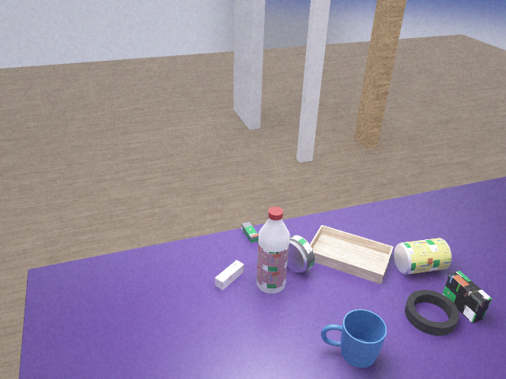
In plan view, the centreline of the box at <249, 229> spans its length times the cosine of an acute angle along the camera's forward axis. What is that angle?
~24°
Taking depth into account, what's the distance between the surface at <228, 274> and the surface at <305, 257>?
~176 millimeters
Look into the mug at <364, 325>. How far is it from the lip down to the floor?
~74 millimeters
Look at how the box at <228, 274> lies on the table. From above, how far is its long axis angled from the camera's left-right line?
~53°
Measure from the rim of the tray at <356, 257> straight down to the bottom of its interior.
~25 millimeters
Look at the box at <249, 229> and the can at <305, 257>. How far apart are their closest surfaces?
~89 millimeters
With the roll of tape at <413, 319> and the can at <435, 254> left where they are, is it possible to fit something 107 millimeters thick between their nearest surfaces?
No
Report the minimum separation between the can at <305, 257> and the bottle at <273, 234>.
~29 millimeters
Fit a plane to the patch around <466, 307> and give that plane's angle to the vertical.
~0°
